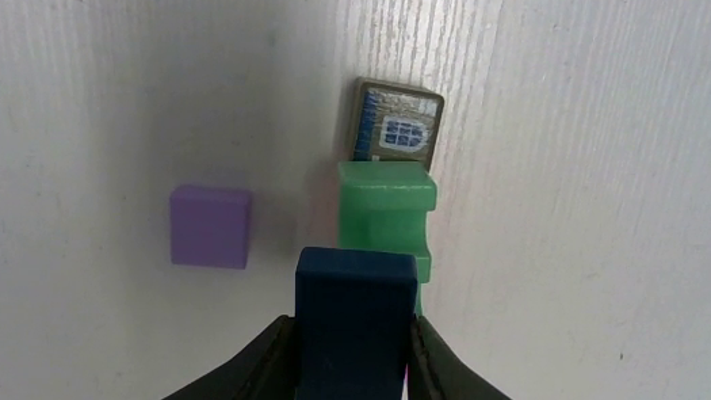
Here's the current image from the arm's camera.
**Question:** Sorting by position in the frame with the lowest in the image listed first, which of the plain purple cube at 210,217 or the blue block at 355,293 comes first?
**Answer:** the blue block

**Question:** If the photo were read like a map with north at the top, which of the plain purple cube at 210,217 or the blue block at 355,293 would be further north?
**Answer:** the plain purple cube

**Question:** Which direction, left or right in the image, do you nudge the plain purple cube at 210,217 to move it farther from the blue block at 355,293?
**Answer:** left

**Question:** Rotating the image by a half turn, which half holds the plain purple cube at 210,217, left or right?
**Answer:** right

